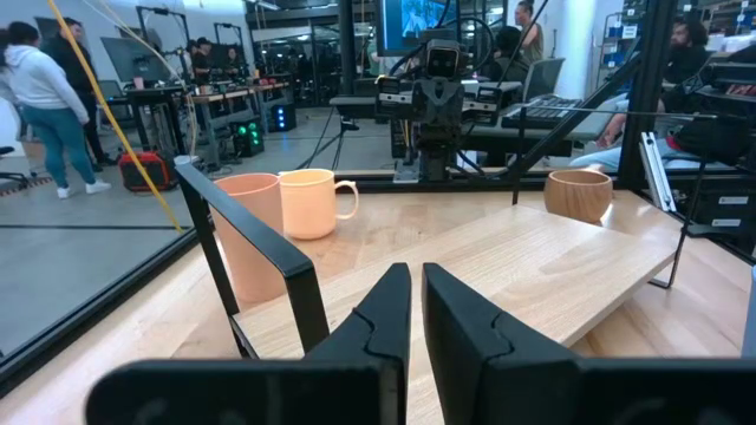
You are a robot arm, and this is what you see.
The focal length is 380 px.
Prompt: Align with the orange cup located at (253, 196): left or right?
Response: left

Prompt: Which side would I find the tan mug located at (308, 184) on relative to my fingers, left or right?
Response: left

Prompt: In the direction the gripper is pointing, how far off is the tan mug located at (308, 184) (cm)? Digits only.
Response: 42.5

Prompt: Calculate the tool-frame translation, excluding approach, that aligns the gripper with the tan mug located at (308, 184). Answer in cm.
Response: left by 11.3, then down by 8.7

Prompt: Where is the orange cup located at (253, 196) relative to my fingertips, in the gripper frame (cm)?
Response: left by 13.8, then down by 5.6, then forward by 26.8

